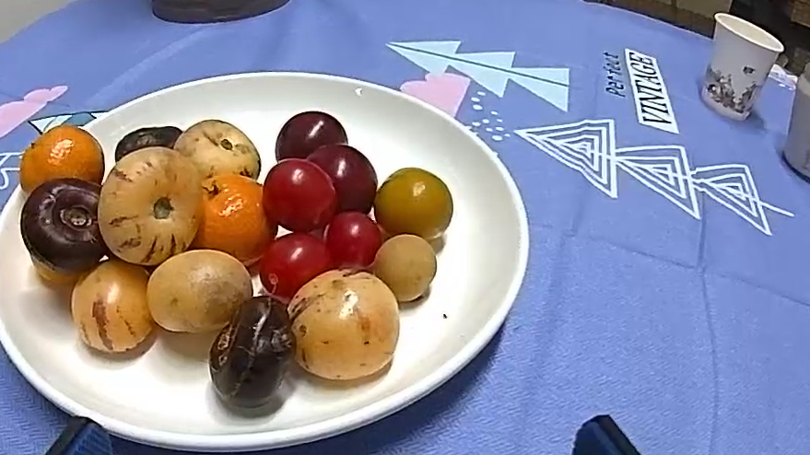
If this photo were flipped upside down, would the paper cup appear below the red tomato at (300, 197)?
yes
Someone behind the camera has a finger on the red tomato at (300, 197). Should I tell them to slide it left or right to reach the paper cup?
right
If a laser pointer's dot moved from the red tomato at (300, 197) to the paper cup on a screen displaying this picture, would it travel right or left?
right
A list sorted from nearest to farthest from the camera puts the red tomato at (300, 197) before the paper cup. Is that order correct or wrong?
correct
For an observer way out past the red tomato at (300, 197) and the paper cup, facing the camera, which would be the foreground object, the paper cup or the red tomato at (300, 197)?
the paper cup
